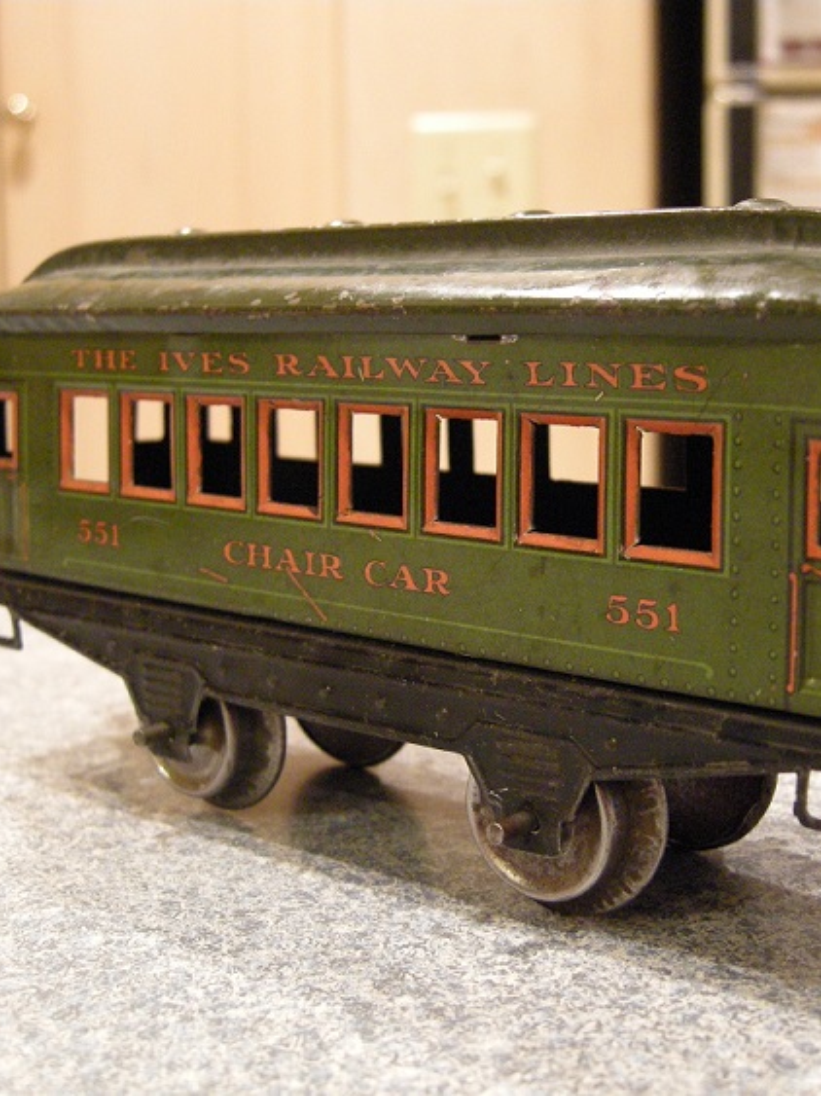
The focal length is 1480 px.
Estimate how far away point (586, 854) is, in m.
0.18
